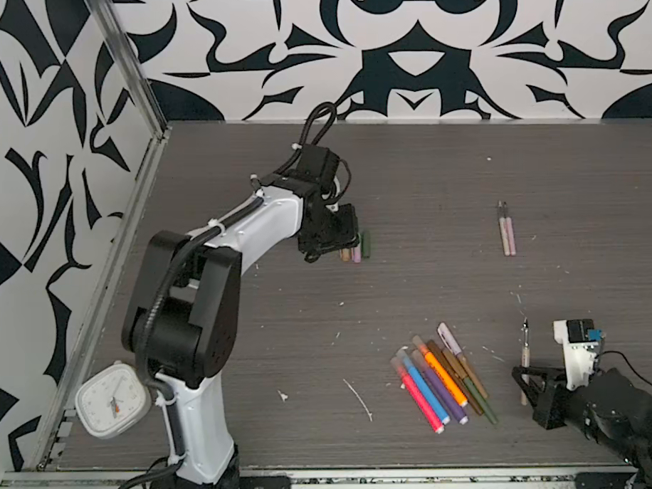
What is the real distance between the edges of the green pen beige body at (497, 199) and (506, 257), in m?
0.124
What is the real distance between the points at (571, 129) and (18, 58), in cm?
108.1
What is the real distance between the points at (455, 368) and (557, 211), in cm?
39.3
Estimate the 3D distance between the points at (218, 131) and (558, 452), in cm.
94.4
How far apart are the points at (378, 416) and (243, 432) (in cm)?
20.9
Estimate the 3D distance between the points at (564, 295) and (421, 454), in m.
0.367
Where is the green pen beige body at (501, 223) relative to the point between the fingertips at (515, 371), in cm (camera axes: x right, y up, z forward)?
2.8, 20.1, 24.2
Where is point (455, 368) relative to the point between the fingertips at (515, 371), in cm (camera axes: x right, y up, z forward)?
-8.5, -1.5, 5.5
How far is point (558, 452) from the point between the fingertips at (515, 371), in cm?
13.1
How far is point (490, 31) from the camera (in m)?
1.110
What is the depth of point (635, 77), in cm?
119.1
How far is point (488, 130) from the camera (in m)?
1.268
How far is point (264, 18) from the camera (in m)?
1.070
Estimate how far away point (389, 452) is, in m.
0.802
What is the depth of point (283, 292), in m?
0.968
